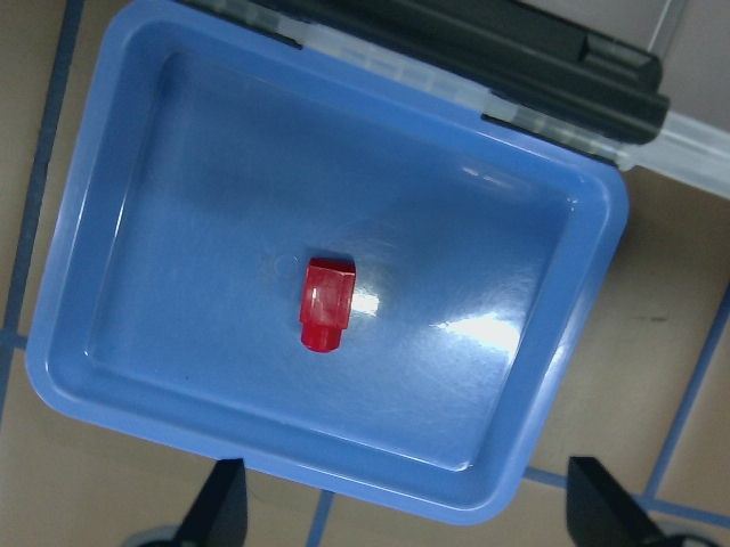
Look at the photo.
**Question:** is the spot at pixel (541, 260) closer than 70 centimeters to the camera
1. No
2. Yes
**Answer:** 2

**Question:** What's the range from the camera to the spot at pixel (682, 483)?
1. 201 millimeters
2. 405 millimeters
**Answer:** 2

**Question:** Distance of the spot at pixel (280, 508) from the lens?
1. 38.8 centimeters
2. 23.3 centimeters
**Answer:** 1

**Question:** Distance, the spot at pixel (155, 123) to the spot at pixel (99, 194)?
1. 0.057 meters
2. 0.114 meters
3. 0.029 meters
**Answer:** 1

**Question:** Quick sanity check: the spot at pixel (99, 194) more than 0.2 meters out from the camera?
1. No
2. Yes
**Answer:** 2

